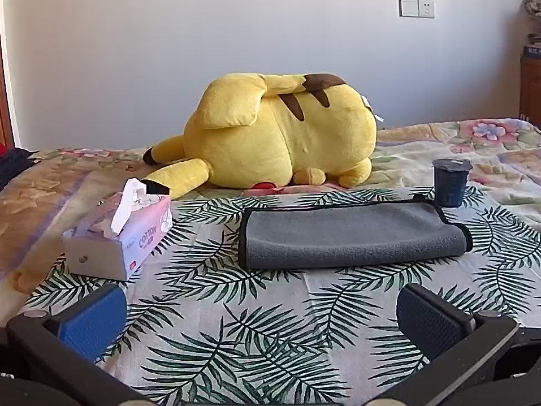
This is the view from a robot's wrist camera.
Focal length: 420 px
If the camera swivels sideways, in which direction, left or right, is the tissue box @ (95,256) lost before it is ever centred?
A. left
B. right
B
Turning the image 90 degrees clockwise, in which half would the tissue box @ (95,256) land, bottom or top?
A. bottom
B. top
B
